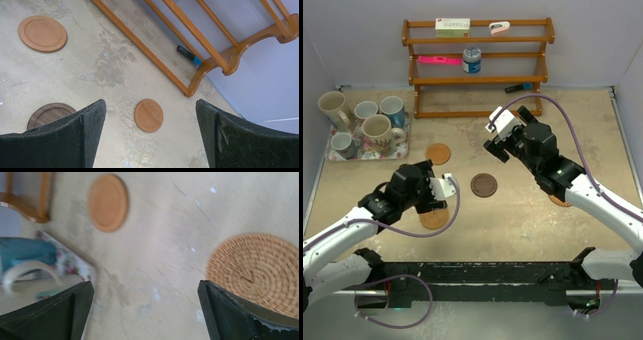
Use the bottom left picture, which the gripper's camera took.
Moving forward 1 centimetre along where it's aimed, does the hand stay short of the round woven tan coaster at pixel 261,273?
Yes

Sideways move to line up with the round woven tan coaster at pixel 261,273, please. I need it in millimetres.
113 millimetres to the right

